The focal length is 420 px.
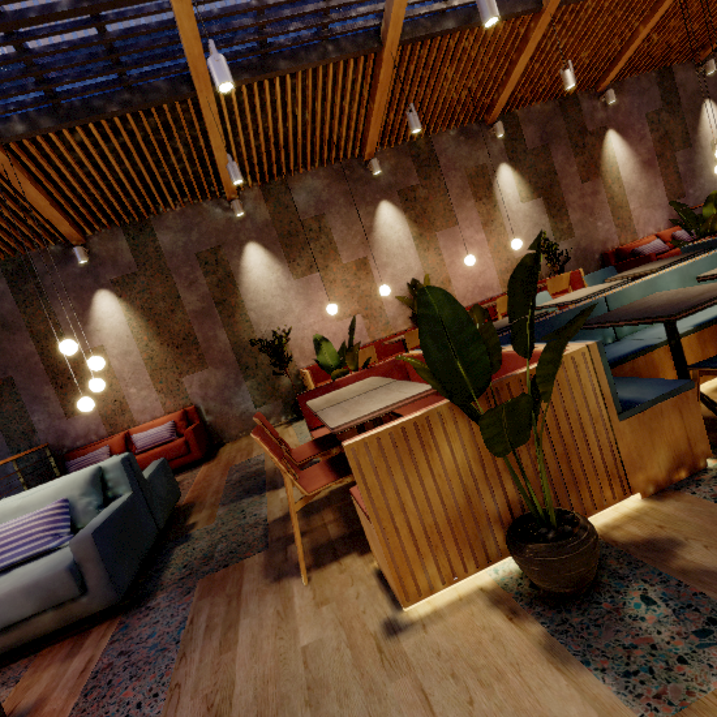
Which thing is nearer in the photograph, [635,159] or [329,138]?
[329,138]

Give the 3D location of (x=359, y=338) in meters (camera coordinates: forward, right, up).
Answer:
(8.09, 0.00, 0.38)

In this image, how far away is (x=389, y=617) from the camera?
5.86 ft

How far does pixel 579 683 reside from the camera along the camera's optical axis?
1.25 meters

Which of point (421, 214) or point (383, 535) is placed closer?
point (383, 535)

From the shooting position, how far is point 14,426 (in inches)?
265

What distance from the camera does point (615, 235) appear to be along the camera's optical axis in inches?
371

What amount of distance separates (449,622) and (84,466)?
664 cm

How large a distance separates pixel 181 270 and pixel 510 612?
730cm

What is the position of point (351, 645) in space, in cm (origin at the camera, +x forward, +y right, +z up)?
(169, -3, -120)

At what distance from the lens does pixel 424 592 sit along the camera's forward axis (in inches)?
69.7

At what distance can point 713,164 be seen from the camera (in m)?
10.0

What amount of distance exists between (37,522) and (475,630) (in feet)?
9.86

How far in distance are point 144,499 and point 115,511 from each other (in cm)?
58

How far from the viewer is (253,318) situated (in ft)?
25.0

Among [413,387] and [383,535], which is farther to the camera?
[413,387]

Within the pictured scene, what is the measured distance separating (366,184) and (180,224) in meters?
3.53

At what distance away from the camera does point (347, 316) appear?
805cm

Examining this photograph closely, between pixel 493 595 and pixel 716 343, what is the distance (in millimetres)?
2574

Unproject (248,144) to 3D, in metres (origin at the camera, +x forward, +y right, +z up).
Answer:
(6.95, -1.83, 3.52)

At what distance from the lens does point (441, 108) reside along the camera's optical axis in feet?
26.3

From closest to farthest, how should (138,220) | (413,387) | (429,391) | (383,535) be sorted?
1. (383,535)
2. (429,391)
3. (413,387)
4. (138,220)

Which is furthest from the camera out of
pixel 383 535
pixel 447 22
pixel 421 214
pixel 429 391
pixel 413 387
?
pixel 421 214
